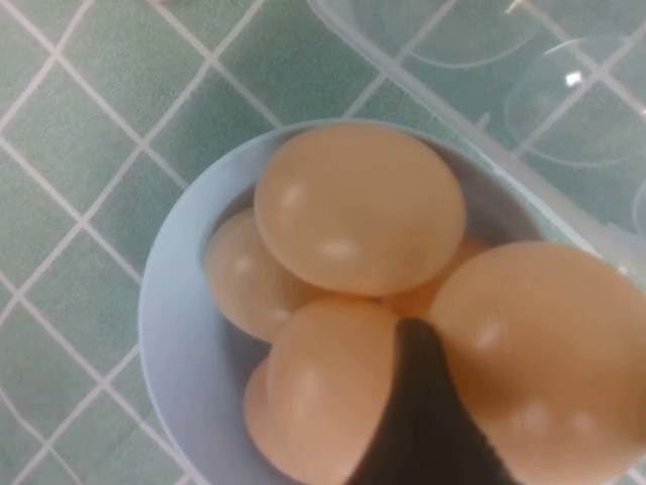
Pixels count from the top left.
Find the depth of the bowl at (167, 333). Report lengths in cm. Just the number.
17.9
Out of point (56, 414) and point (491, 193), which is closer in?
point (491, 193)
The bowl at (167, 333) and point (166, 240): distance (cm)? Just the number.
2.8
Checking: how far is point (166, 240) from my camera right now (cm)? Just the number.
17.1
